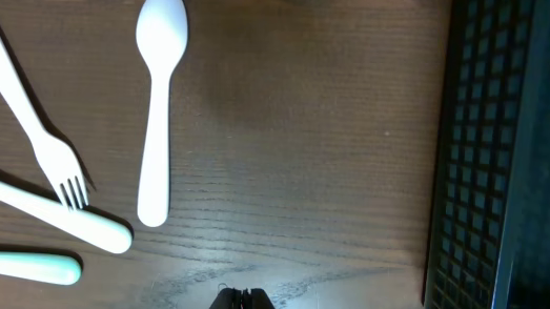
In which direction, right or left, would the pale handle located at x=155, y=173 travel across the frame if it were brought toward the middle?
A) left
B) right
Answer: B) right
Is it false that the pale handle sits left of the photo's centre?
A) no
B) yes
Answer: A) no
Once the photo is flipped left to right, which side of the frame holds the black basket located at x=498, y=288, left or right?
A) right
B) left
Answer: B) left
